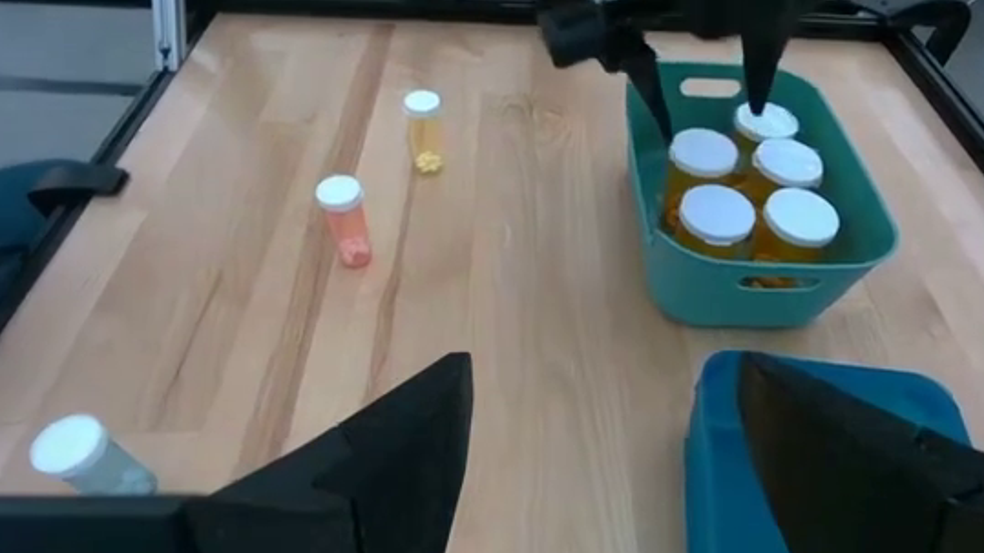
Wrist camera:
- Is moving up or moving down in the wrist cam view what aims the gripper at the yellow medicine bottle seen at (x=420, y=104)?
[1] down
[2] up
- 2
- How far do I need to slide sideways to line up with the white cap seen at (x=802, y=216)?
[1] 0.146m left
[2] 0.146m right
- 2
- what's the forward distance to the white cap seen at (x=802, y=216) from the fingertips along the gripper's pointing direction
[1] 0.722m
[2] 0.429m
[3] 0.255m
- 3
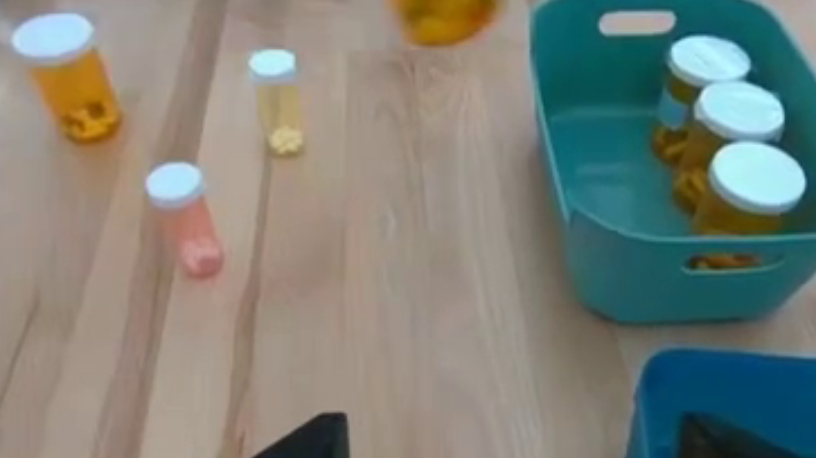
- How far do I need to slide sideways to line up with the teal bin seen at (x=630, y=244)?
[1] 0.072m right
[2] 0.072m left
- 1
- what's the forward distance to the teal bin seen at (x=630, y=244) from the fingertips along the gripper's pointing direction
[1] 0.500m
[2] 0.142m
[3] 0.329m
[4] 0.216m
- 4
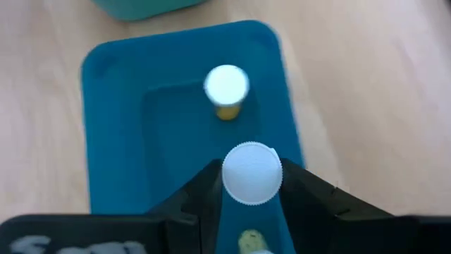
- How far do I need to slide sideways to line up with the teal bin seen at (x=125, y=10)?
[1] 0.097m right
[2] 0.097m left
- 2
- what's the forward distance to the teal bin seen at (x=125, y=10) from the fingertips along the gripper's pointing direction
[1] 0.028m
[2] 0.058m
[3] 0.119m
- 3
